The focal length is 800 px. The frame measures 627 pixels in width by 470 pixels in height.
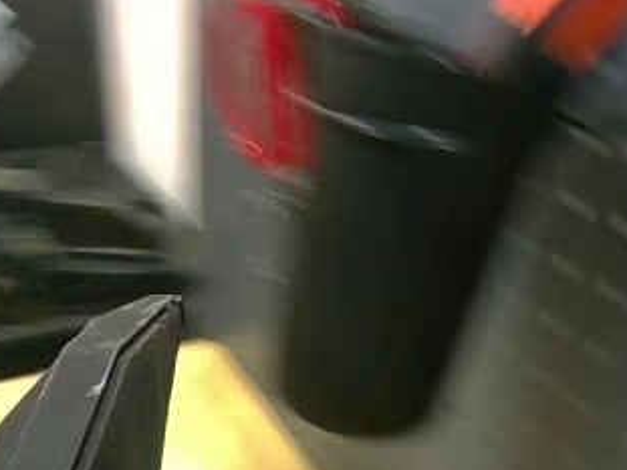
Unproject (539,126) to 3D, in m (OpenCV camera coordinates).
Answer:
(0.062, -0.030, 0.219)

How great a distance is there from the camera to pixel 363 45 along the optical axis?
0.209 m

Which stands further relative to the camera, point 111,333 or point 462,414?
point 462,414

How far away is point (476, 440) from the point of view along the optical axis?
361 millimetres

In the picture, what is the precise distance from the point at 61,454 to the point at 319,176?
0.505ft

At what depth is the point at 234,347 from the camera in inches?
25.11

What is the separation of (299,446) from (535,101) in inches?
15.23

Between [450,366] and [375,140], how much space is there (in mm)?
80

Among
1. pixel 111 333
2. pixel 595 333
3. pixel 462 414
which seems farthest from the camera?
pixel 462 414

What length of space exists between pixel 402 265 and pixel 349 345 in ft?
0.102

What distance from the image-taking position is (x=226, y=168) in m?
0.599

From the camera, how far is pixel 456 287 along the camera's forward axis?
23.4cm

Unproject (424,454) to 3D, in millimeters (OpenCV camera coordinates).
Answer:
(57, 113, 404)

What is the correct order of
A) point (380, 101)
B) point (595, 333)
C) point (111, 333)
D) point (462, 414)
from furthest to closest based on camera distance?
1. point (462, 414)
2. point (595, 333)
3. point (380, 101)
4. point (111, 333)

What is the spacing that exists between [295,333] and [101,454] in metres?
0.163

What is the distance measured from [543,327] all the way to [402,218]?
0.390 ft

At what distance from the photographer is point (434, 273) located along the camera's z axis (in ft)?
0.752

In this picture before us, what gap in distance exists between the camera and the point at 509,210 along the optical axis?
23.3 cm

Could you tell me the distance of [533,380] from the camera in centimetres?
32.1

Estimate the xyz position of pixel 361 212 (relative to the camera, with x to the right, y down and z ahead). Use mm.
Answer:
(14, -6, 225)

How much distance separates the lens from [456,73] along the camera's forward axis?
20.4 cm

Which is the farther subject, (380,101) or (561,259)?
(561,259)
